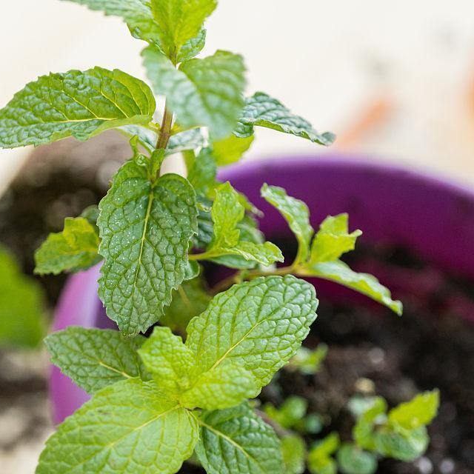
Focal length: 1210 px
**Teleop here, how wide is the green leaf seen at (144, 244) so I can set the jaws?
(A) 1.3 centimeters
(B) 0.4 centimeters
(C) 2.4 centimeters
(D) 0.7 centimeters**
C

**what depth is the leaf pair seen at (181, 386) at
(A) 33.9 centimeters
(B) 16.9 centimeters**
A

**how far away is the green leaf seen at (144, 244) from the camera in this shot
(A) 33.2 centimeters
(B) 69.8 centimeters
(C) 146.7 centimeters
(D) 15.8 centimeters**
A

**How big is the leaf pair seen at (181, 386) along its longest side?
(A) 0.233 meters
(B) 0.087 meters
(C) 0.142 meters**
B

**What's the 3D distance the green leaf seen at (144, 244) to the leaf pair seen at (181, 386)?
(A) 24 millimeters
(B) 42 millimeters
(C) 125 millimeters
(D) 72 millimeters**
B

